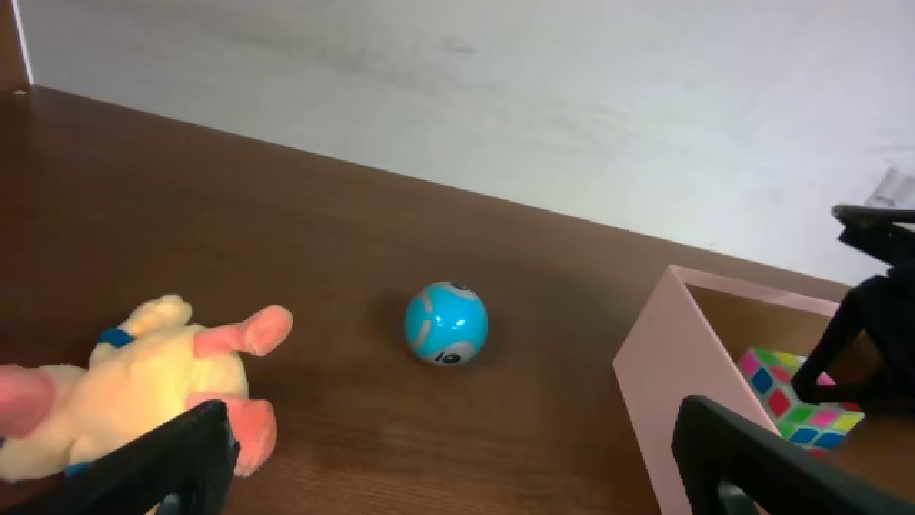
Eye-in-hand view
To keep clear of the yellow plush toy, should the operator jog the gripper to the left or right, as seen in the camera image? Right.
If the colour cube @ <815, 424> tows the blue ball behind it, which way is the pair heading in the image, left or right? Right.
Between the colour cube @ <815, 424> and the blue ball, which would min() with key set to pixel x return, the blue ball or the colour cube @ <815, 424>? The blue ball.
